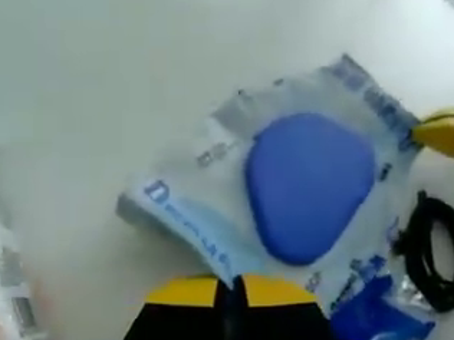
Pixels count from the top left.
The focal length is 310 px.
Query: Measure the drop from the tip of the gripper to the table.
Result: 3.3 centimeters
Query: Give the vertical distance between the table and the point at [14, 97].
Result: 0.0 centimeters
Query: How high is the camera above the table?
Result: 16.0 centimeters
